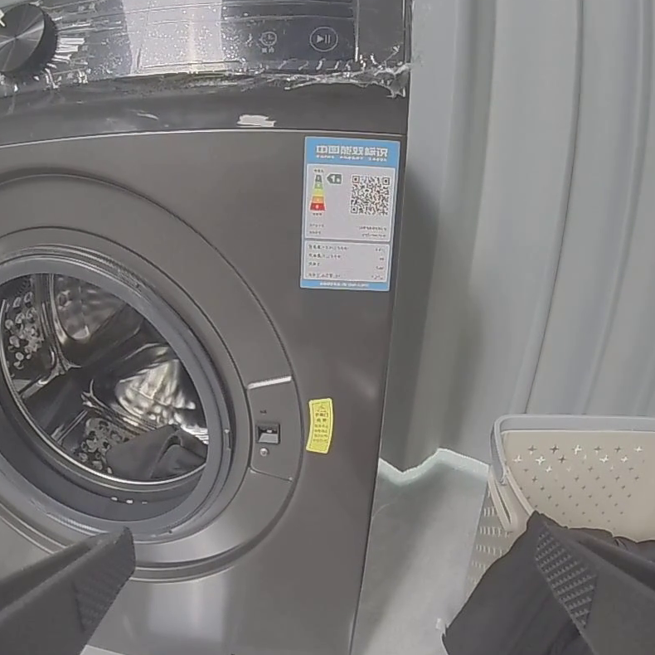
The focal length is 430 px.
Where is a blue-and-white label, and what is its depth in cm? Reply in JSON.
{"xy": [351, 175], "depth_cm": 29.4}
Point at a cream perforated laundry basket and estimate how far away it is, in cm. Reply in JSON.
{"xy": [628, 476], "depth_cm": 62.8}
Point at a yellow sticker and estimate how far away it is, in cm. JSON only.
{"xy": [318, 440], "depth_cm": 36.7}
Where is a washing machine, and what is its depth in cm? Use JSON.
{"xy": [124, 201], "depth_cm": 31.1}
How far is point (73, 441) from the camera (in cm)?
59.1
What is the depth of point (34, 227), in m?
0.326
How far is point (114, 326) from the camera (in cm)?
67.6
